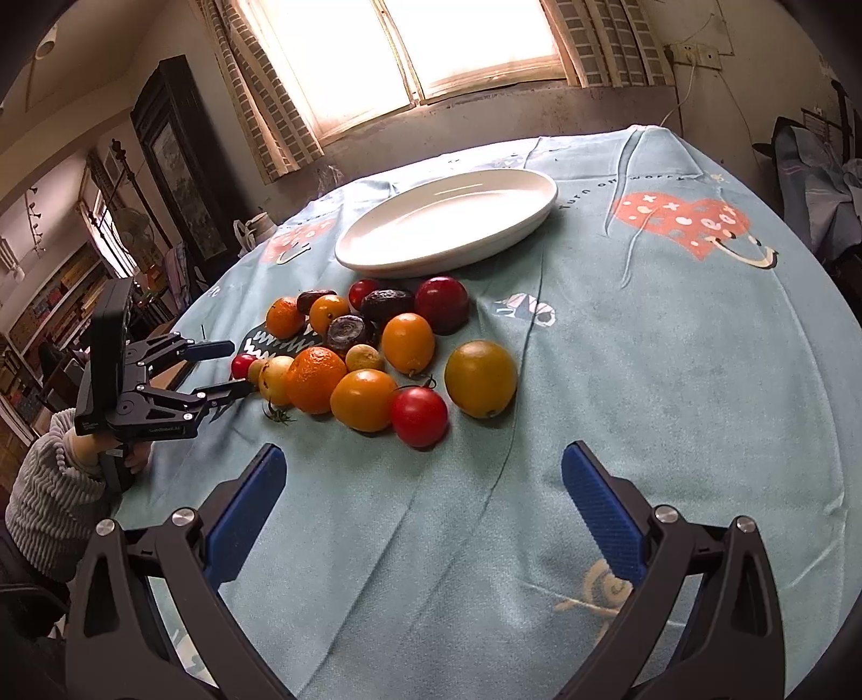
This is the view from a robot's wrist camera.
width of the yellow-green fruit in cm? Answer in JSON.
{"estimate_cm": 4.0}
What is the distance between the camera and the yellow-green fruit in cm? Answer in JSON.
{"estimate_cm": 15.9}
